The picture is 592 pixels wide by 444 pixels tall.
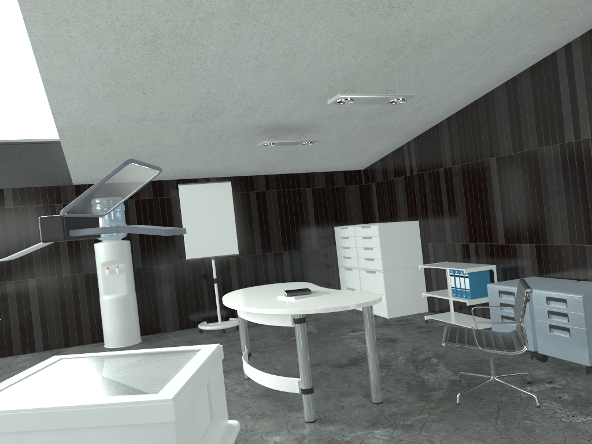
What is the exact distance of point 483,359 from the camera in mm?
4307

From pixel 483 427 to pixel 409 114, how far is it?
343 centimetres

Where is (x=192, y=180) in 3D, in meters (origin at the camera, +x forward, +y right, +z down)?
(6.84, -1.39, -0.55)

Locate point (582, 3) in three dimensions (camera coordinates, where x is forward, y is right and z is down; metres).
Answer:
(3.65, 2.04, -1.56)

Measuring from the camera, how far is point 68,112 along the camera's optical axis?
4.21 metres

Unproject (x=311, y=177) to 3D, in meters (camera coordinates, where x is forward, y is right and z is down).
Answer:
(7.45, 0.23, -0.65)

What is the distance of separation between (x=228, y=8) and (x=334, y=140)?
3.07 metres

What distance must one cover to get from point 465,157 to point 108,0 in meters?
3.99

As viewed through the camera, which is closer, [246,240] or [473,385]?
[473,385]

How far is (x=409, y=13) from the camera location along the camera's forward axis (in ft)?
11.3

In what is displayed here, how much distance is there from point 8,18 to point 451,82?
491 cm

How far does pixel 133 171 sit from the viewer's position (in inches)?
53.1

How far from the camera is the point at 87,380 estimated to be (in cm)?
135

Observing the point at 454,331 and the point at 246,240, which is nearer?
the point at 454,331

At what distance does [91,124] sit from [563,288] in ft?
13.7

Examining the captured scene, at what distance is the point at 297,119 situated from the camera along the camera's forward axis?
204 inches

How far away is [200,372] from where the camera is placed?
1363mm

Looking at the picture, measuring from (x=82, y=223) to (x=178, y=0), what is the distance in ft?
6.64

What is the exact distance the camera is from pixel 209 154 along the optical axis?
19.3 ft

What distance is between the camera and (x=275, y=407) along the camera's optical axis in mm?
3637

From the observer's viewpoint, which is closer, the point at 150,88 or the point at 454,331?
the point at 454,331

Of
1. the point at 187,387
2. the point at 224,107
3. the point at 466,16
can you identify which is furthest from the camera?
the point at 224,107

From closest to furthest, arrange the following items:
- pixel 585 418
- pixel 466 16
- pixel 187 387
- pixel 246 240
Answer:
pixel 187 387
pixel 585 418
pixel 466 16
pixel 246 240
